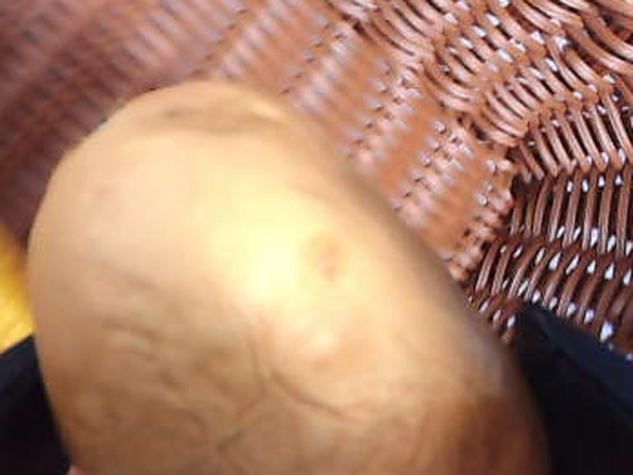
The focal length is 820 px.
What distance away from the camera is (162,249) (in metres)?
0.086

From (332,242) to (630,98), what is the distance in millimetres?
182

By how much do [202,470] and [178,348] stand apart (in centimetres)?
1.4

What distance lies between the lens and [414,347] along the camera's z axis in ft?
0.312

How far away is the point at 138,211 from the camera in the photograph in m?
0.087

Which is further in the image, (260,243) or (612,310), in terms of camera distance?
(612,310)

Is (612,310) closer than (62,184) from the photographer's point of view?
No

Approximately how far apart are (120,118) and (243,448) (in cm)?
4.0

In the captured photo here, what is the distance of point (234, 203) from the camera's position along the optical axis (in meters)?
0.088

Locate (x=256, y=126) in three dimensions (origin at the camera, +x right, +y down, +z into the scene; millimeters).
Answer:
(-7, -13, 97)

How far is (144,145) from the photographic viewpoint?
0.299 ft

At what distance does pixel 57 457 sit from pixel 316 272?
4.9 centimetres

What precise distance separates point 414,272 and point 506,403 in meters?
0.021

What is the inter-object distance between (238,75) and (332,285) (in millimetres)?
158

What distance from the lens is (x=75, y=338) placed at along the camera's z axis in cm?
9.2

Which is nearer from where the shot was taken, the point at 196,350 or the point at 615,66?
the point at 196,350

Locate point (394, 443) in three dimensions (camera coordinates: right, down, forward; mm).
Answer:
(8, 22, 92)

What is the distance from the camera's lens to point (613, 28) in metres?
0.231

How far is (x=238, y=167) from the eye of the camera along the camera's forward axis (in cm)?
9.0

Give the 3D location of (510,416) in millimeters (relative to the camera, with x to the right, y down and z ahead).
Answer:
(24, 22, 106)

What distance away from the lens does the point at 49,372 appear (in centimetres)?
9.7
